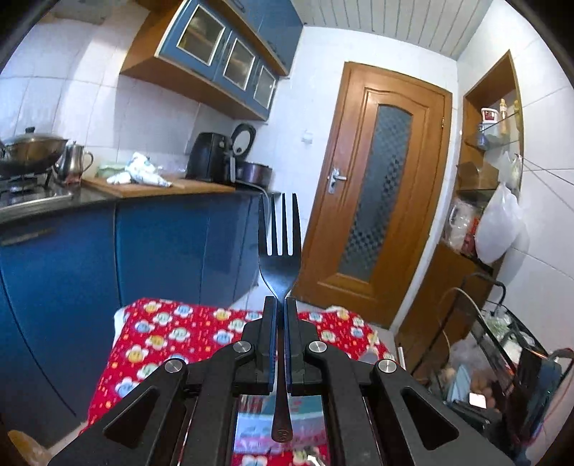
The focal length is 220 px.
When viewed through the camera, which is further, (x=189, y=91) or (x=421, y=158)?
(x=421, y=158)

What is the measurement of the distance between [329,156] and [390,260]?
0.851 meters

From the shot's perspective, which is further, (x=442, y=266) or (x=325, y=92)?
(x=325, y=92)

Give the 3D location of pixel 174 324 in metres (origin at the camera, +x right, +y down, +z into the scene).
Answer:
(-0.216, 0.159, 0.387)

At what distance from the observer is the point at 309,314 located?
54.1cm

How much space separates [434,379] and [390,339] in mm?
1058

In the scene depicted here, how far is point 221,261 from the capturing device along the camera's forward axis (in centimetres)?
114.9

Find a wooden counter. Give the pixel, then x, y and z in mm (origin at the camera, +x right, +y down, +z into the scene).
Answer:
(161, 186), at (-376, -183, 604)

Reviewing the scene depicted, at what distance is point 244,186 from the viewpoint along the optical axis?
1.293m

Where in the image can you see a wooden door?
(377,194)

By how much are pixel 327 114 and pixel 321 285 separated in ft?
4.173

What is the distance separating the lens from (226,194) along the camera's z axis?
99.3 cm

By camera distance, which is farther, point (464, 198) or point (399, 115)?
point (399, 115)

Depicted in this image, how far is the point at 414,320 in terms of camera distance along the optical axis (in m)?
1.216

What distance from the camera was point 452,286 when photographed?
898 mm

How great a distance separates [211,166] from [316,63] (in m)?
1.194

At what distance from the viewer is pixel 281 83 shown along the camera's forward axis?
55.03 inches

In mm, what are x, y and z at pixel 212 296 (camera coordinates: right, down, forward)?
(-387, 284, 1169)

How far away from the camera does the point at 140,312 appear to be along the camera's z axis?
0.381 m
